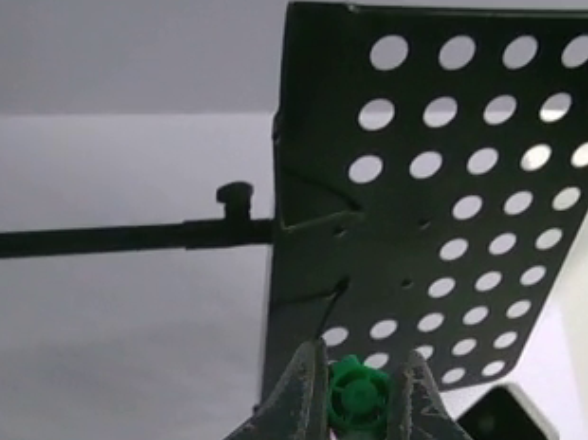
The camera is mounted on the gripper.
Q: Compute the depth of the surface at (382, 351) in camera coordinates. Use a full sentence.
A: The depth of the surface at (382, 351) is 63.4 cm.
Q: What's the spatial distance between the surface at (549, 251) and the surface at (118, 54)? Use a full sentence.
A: The estimated distance from the surface at (118, 54) to the surface at (549, 251) is 52.4 cm.
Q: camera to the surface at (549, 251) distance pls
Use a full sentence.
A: The camera is separated from the surface at (549, 251) by 59.6 cm.
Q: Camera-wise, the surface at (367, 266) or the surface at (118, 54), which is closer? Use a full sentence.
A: Looking at the surface at (367, 266) and the surface at (118, 54), the camera sits closer to the surface at (367, 266).
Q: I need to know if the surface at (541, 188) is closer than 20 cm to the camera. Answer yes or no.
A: no
